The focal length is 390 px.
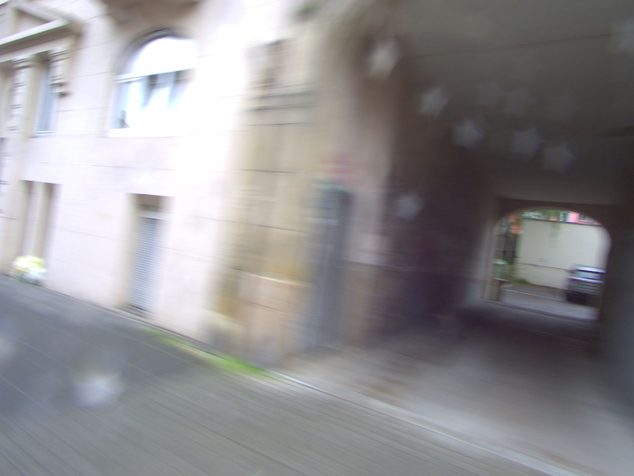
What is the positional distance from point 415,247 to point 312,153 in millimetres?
3814

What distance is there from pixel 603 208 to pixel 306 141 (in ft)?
43.4

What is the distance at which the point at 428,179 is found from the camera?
779 cm

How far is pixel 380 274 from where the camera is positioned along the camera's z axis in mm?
6231

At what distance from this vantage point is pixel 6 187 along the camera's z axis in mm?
8544

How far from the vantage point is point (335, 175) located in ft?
16.7

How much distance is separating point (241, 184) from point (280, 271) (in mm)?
1191

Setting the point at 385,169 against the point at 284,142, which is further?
the point at 385,169

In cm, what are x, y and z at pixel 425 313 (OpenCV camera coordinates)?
(241, 161, 855)

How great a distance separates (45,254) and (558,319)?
1404 cm

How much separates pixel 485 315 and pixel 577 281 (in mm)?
11923

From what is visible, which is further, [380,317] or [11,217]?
[11,217]

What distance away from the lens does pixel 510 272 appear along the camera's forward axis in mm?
23948

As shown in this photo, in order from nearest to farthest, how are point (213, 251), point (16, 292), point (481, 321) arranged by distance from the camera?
point (213, 251)
point (16, 292)
point (481, 321)

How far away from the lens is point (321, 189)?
4676 mm

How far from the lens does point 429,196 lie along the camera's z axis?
7932 mm

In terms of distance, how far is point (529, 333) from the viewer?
350 inches

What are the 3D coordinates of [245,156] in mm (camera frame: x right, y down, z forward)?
(-863, -957, 4826)

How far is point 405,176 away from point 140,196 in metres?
4.36

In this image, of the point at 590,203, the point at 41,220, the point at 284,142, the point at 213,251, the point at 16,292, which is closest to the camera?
the point at 284,142

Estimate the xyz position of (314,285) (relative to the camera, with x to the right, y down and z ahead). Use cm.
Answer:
(-3, 55, 464)

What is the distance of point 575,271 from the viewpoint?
23.7 meters

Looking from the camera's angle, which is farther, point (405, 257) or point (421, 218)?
point (421, 218)
